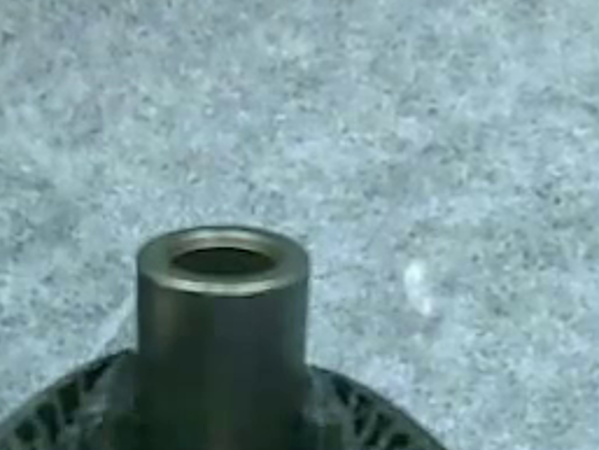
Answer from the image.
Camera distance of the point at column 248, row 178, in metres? 0.189
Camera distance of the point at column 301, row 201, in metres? 0.188
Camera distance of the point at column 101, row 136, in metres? 0.192
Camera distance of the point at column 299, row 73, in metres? 0.193
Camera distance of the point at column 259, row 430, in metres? 0.111
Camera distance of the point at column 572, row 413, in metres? 0.180
